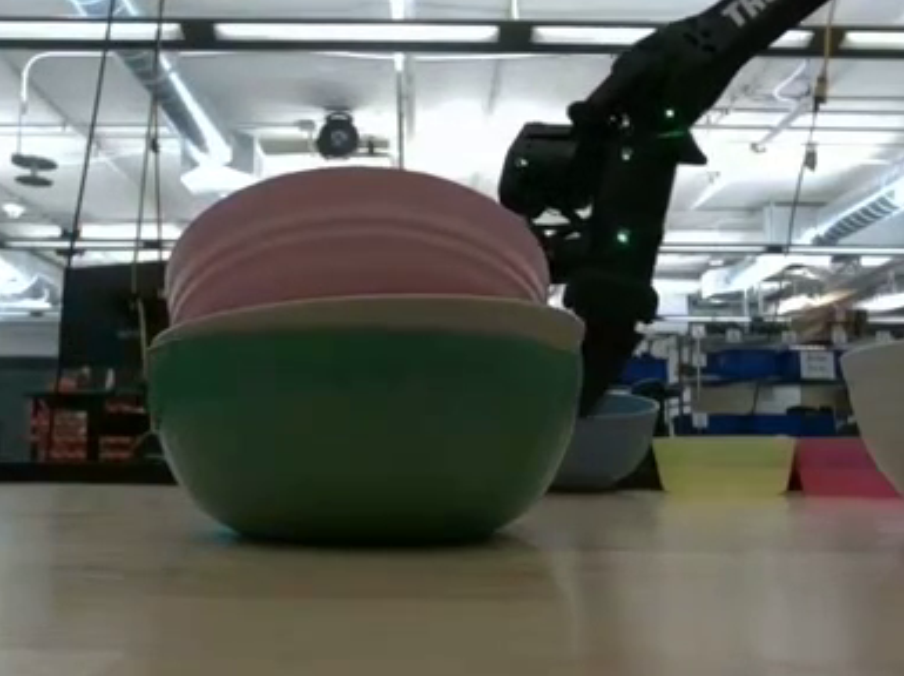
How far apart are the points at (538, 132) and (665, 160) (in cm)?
11.2
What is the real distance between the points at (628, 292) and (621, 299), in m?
0.006
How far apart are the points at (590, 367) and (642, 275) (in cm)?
7.7
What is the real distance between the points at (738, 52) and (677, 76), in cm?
5.0
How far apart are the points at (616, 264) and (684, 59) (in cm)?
15.0
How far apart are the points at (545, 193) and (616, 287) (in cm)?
13.9
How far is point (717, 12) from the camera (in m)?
0.544
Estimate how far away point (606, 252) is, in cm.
56.4
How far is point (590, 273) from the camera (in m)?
0.505
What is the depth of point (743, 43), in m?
0.542
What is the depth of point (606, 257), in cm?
56.3
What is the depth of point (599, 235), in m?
0.568
